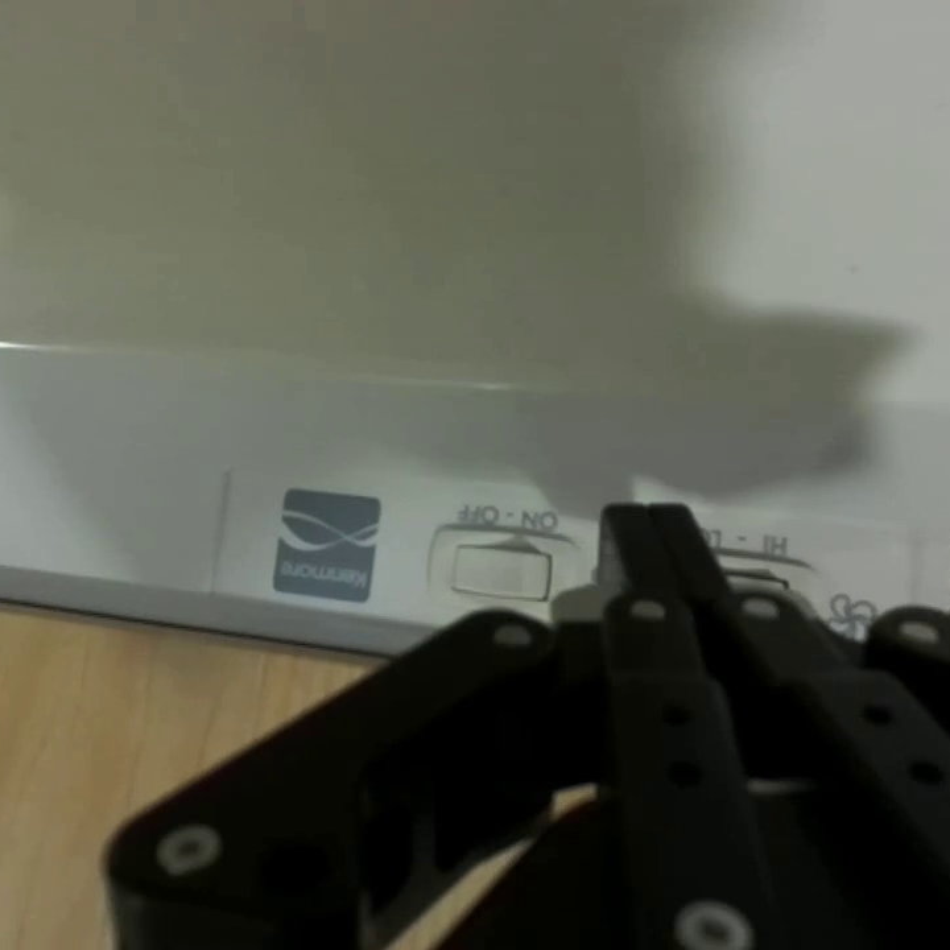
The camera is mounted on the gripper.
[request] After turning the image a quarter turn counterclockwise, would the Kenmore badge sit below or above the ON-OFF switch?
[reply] below
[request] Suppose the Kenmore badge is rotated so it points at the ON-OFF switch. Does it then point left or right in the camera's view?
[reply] right
